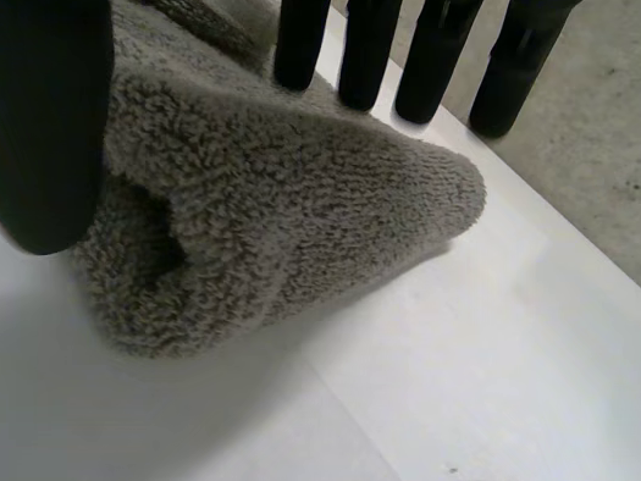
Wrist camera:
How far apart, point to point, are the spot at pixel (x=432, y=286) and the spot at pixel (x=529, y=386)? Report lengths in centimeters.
6.3

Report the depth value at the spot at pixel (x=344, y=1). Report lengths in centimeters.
70.2

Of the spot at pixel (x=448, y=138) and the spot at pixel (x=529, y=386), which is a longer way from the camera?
spot at pixel (x=448, y=138)

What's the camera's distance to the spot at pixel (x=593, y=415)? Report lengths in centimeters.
25.1

